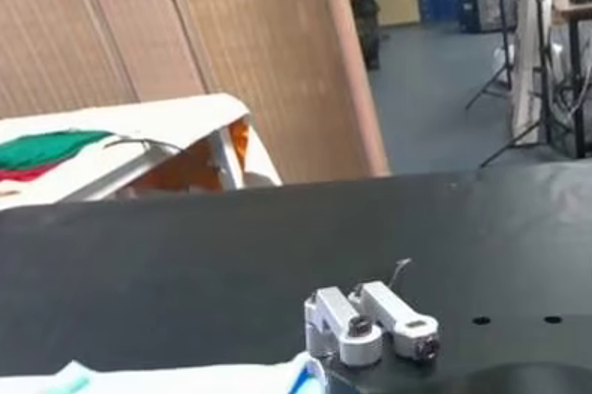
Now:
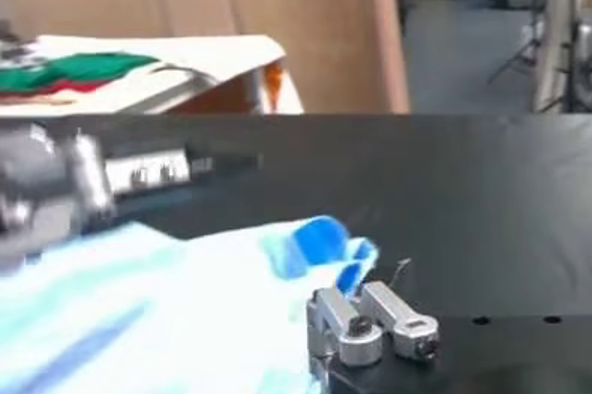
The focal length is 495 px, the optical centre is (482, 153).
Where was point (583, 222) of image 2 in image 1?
[554, 298]
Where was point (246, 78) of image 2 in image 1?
[210, 140]
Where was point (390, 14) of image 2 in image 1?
[357, 56]
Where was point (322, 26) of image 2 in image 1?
[290, 72]
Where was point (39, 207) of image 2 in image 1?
out of view
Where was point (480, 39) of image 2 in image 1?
[454, 66]
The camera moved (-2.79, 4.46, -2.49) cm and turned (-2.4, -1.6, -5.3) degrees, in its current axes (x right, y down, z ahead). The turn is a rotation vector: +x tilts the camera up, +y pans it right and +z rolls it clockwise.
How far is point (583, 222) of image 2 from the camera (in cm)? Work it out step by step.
In image 1: (554, 298)
Lens distortion: small
Corrected for the turn = (554, 298) rotated by (2.4, 1.6, 5.3) degrees = (555, 283)
Disparity in y = 283 - 222 = 61 px
Pixels from centre = 283 - 153 = 130 px
Depth = (focal length × move down - pixels from centre × move ahead) / disparity = (495 × 4.46 - 130 × (-2.49)) / 61 = (2207.7 - (-323.7)) / 61 = 2531.4 / 61 = 41.5 cm
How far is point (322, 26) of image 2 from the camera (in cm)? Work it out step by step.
In image 1: (290, 72)
Lens distortion: small
Corrected for the turn = (290, 72) rotated by (2.4, 1.6, 5.3) degrees = (313, 35)
Disparity in x = 313 - 322 = -9 px, too small to triangulate
Depth by eye ≈ 192.6 cm
